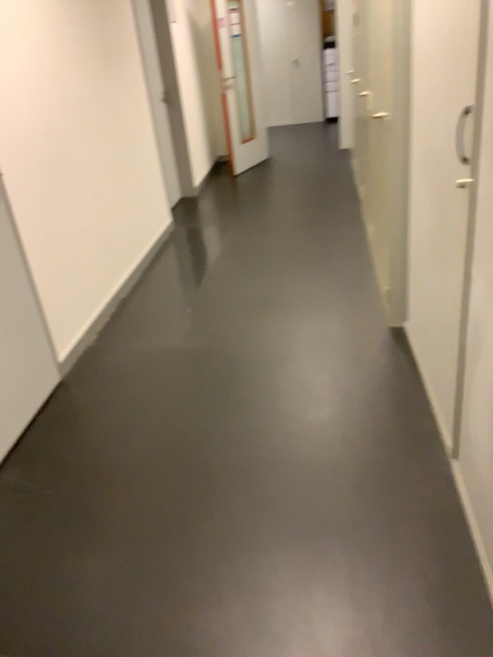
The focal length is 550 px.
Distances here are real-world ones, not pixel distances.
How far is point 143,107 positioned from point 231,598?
391 centimetres

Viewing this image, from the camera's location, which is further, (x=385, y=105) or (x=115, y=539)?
(x=385, y=105)

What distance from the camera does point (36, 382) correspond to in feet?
8.45

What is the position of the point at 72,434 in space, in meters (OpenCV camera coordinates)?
(-0.72, 0.47, 2.30)

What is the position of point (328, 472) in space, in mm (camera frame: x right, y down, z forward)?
(292, 530, 1932)

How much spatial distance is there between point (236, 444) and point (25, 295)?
4.01 feet

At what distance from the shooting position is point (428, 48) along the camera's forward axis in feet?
5.43

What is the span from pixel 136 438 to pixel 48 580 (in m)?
0.66

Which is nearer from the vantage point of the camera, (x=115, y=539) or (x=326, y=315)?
(x=115, y=539)

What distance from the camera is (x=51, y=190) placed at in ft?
9.22

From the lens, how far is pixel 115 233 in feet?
12.2

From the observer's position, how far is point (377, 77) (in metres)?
2.32

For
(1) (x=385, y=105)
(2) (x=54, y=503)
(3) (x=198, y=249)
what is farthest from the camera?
(3) (x=198, y=249)

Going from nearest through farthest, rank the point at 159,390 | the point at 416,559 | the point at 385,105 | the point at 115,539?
the point at 416,559
the point at 115,539
the point at 385,105
the point at 159,390

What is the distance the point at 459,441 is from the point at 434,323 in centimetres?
43

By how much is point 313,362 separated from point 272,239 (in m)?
1.87

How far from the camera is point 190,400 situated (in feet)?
7.95

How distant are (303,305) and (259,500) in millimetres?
1499

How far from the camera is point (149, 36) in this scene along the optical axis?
4.62m

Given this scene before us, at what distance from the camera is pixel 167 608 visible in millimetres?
1527

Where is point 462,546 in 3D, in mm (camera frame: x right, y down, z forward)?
(630, 655, 1600)

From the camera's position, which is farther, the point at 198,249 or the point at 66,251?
the point at 198,249

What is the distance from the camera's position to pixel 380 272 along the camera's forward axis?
2867mm
